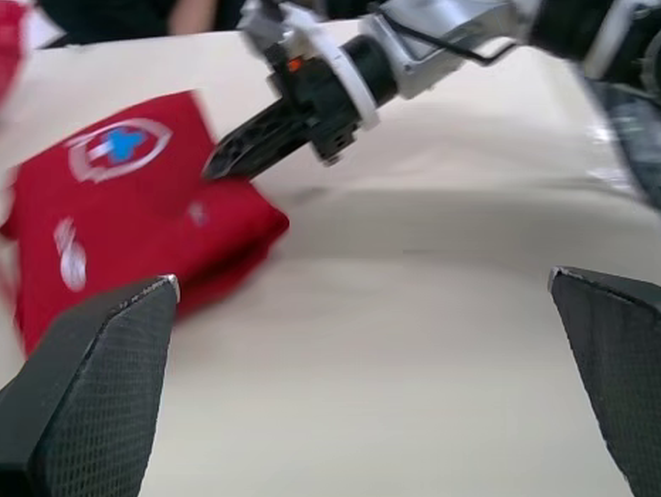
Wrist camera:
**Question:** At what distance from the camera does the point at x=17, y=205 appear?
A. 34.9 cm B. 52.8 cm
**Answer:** A

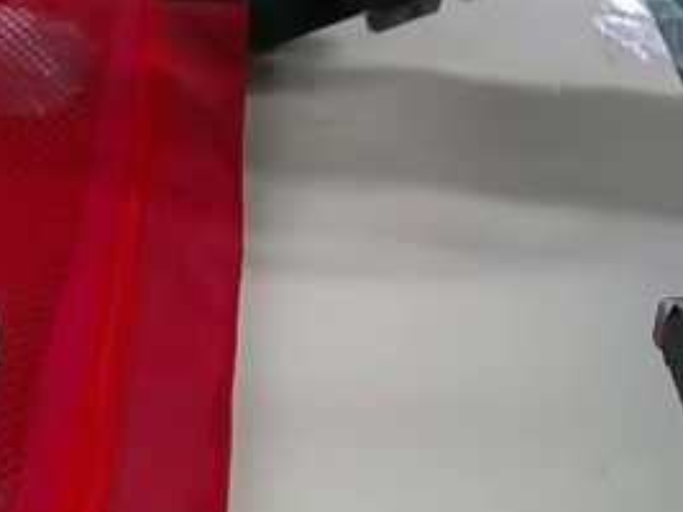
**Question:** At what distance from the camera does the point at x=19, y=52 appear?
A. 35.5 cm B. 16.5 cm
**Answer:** A

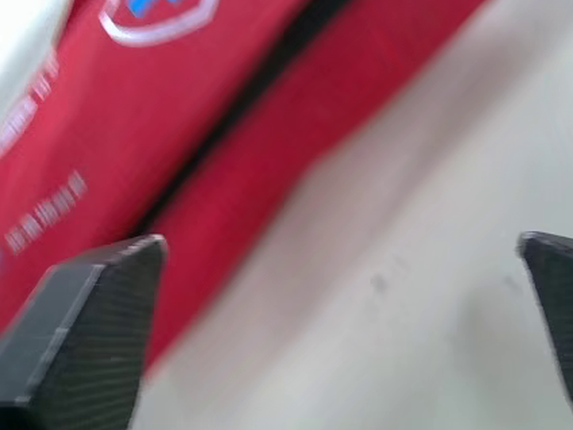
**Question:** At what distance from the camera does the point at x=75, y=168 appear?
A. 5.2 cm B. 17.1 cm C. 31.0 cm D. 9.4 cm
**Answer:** B

